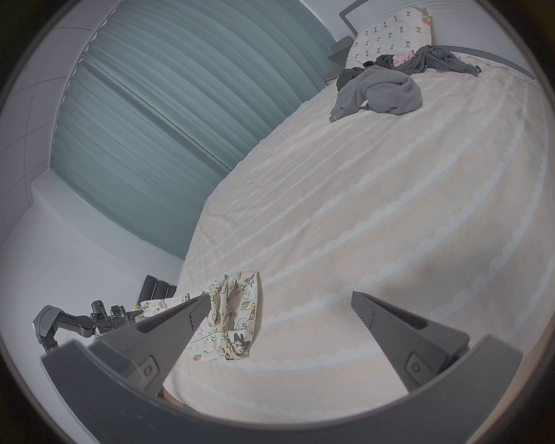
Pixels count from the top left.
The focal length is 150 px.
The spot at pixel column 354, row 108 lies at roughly thirty-eight centimetres from the camera.
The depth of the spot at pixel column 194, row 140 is one hundred twenty-two centimetres.
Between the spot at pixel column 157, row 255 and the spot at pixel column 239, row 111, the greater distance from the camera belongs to the spot at pixel column 157, row 255.
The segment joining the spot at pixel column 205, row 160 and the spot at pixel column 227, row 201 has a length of eighty-six centimetres.
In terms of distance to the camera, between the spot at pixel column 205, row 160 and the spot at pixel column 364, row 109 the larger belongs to the spot at pixel column 205, row 160.
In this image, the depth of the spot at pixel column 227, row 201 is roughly eighty-two centimetres.
